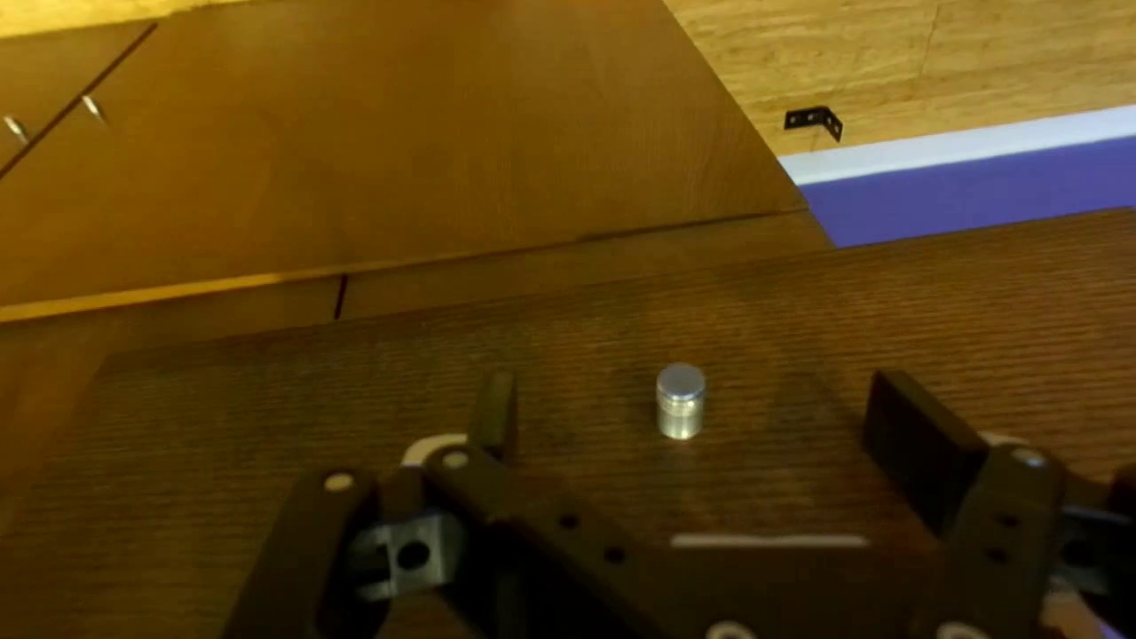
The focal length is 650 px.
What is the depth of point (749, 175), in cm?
55.3
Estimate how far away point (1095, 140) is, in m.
1.50
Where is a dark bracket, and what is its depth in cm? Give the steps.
Pixel: (814, 116)
Edge pixels: (785, 113), (843, 126)
Span in the image = √((843 − 785)² + (126 − 113)²) = 59 px
True span ≈ 11.5 cm
Distance from the camera = focal length × true span / span in the image = 650 × 11.5 / 59 = 126.7 cm
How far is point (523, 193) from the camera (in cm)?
55.4
